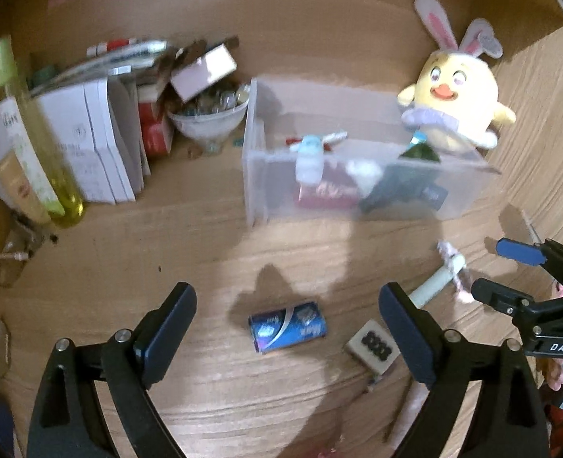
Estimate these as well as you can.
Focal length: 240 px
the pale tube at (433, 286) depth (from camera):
16.7 cm.
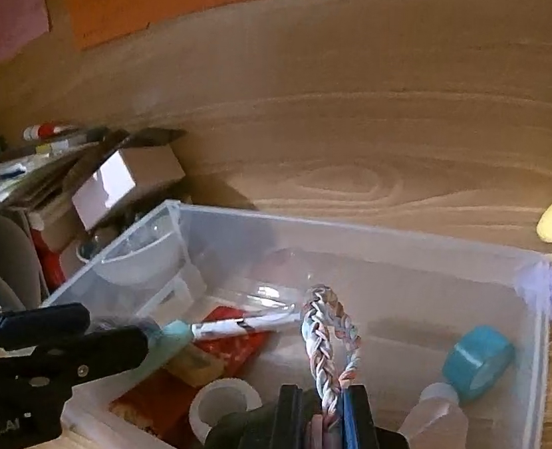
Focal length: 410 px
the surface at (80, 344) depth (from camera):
14.3 cm.
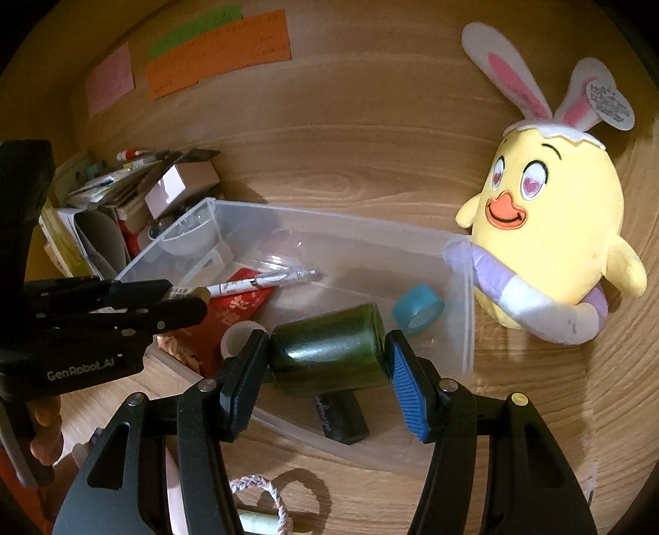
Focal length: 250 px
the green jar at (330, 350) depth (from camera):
10.6 cm.
